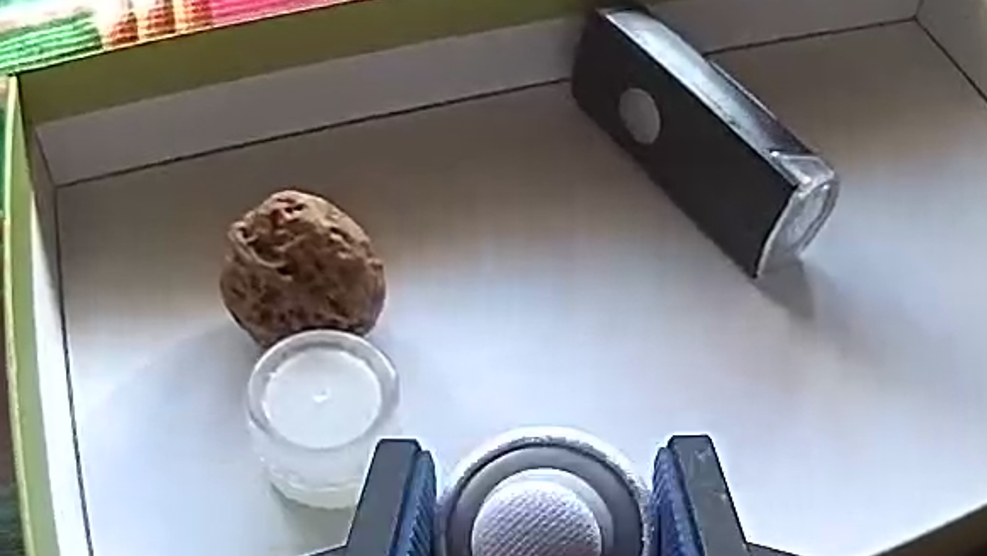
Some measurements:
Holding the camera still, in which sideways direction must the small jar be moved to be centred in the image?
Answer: Right
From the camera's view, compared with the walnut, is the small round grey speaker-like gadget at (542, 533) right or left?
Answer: Right
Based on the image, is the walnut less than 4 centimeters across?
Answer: Yes
